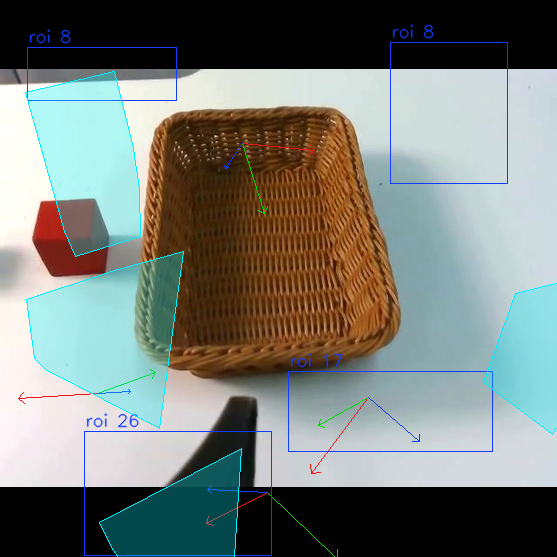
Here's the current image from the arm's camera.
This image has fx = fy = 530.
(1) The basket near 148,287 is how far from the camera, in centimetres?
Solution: 42 centimeters
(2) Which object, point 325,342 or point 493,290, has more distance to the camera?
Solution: Point 493,290
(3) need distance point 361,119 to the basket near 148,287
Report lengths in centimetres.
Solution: 38 centimeters
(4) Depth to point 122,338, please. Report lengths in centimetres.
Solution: 47 centimeters
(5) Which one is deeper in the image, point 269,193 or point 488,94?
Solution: Point 488,94
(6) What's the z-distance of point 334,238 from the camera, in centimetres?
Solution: 53 centimeters
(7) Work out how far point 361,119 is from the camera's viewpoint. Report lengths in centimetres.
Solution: 66 centimeters
